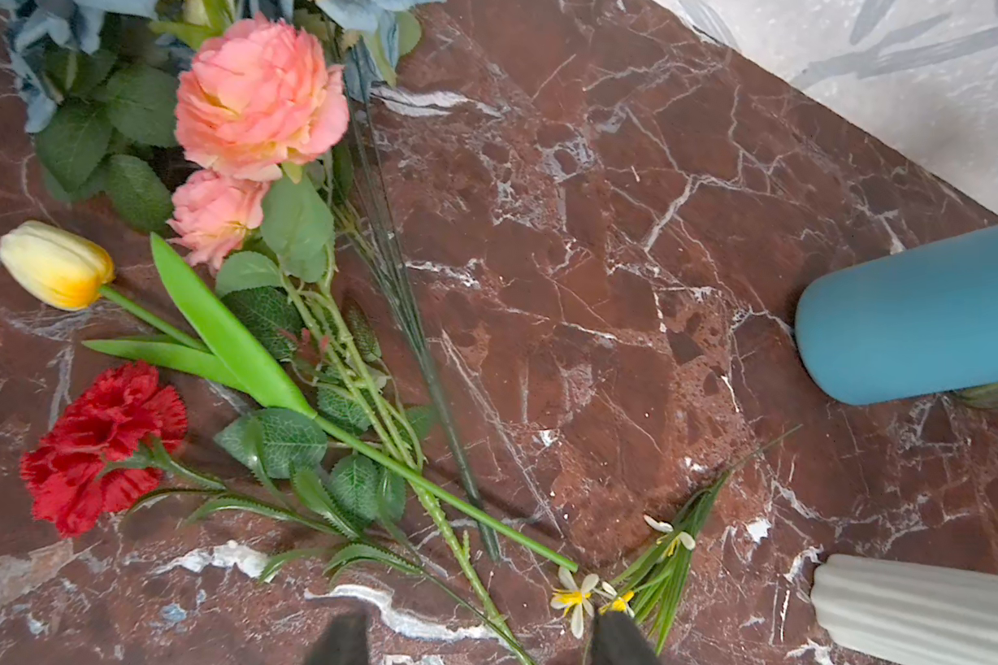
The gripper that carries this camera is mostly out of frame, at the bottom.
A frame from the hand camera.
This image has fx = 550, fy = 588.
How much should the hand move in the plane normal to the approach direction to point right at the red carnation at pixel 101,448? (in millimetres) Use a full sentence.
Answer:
In the gripper's own frame, pointing the fingers straight at the red carnation at pixel 101,448 calls for a shift of 158 millimetres to the left and 55 millimetres down.
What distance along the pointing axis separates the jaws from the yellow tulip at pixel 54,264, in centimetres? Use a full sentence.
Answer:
The along-axis distance from the fingertips to the yellow tulip at pixel 54,264 works out to 17.9 centimetres.
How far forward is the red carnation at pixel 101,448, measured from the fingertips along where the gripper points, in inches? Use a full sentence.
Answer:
In the pointing direction, the distance still to close between the jaws and the red carnation at pixel 101,448 is 4.7 inches.
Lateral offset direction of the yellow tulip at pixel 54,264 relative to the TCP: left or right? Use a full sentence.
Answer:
Measured against the claw, the yellow tulip at pixel 54,264 lies left.
